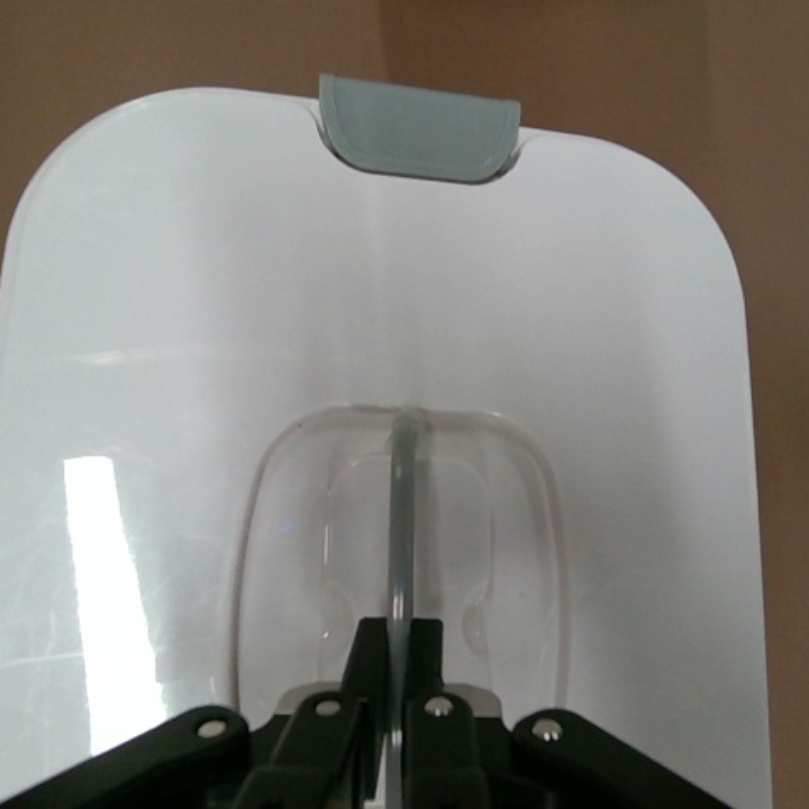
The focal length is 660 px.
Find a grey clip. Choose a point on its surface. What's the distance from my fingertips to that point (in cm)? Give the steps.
Where the fingertips would meet: pixel (398, 658), depth ≈ 16.4 cm
Grey clip: pixel (387, 129), depth ≈ 20.3 cm
Forward = object depth − fingertip depth = 20.3 − 16.4 = 3.9 cm
Right of the fingertips ≈ -0.6 cm
Down from the fingertips ≈ -15.0 cm
Straight-line distance = √(forward² + right² + down²) = √(3.9² + (-0.6)² + (-15.0)²) = 15.5 cm
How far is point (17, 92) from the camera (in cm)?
40.6
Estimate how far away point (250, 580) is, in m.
0.186
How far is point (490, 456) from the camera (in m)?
0.207
